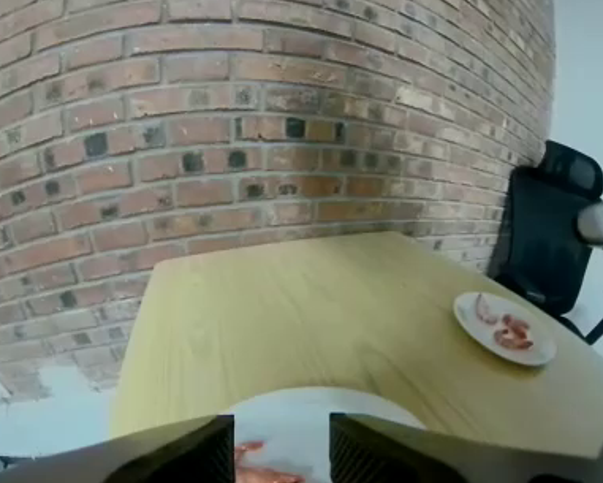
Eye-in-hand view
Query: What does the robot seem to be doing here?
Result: It seems to be picking up or moving small reddish-pink pieces that look like shrimp between two plates.
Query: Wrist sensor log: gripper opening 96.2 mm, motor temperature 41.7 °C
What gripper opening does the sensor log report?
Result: 96.2 mm
Query: distance camera the plate at (320, 404)
Result: Approximately 15.9 centimetres
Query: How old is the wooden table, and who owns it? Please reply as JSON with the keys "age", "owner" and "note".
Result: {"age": null, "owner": null, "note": "I can't tell the table's age or owner from a photo."}
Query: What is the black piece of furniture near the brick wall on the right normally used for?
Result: Sitting on
Query: Compute the depth of the point at (417, 236) in camera coordinates.
Result: Approximately 73.4 centimetres
Query: In three-dimensional space, how far apart are the point at (348, 260) and the point at (417, 236)?
Result: Approximately 39.1 centimetres
Query: Roughly how far is the point at (288, 192) from the plate at (320, 404) in the actual scene?
Result: Approximately 44.1 centimetres
